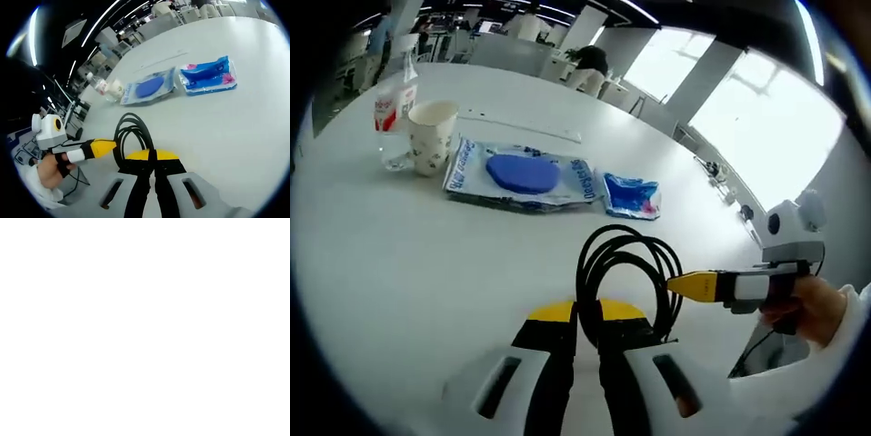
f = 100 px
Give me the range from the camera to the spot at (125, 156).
8.8 inches.
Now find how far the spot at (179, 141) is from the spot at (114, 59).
155.7 inches.
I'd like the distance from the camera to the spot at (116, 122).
12.8 inches.
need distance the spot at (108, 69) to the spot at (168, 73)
193.0 inches.
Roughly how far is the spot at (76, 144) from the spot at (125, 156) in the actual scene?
5.2 inches.
